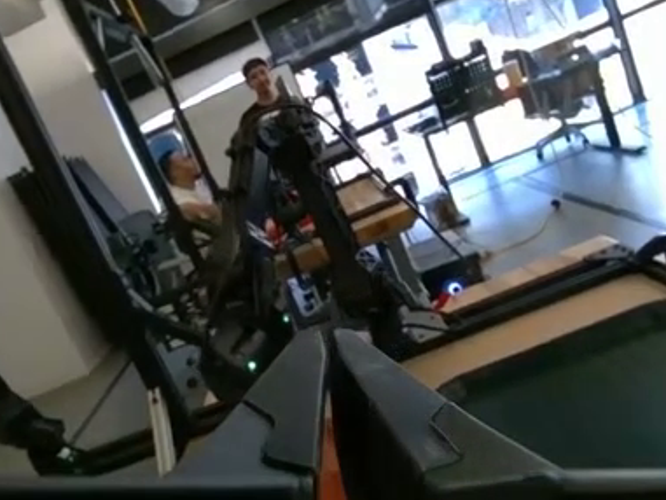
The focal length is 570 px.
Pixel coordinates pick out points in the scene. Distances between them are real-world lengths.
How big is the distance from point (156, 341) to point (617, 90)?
14.793 ft

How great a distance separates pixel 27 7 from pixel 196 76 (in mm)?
1281

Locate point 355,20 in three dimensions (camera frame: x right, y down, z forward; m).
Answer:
(0.163, -1.767, 4.438)

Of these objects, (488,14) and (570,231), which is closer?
(570,231)

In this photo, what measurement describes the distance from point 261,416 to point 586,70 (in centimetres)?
457.2

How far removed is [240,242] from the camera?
62.2cm

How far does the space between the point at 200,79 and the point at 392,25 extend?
1.55 meters

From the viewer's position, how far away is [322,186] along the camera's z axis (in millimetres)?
776

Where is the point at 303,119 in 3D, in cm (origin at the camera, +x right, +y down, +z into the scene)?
(-4.0, -16.8, 74.0)

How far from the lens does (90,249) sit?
31.13 inches

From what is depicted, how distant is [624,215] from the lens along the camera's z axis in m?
3.01

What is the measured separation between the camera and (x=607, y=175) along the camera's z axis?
3701 mm

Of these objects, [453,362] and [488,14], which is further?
[488,14]

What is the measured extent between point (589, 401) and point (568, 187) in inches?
134.65

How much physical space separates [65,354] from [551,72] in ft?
12.78

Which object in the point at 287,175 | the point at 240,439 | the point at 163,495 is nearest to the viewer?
the point at 163,495

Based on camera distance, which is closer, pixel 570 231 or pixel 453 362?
pixel 453 362

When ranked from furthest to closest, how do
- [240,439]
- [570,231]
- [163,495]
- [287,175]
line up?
1. [570,231]
2. [287,175]
3. [240,439]
4. [163,495]

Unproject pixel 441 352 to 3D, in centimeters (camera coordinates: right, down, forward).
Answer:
(15.8, 15.1, 85.4)

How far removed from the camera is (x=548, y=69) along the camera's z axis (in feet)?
13.38

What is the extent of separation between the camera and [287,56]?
446.5cm

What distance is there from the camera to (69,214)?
2.537 ft

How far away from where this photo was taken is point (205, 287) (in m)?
0.62
